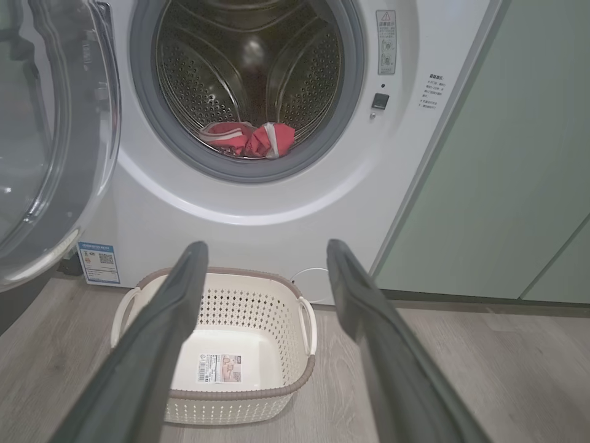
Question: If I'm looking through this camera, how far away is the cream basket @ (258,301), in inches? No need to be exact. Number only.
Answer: 25

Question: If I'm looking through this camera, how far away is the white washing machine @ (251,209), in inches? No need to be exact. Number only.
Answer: 23

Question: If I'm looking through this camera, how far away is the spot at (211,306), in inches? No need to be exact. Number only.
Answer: 25

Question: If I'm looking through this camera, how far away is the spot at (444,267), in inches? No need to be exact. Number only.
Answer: 29

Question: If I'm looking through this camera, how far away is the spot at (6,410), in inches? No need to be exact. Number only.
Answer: 17

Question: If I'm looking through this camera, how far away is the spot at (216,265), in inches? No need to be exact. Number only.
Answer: 25

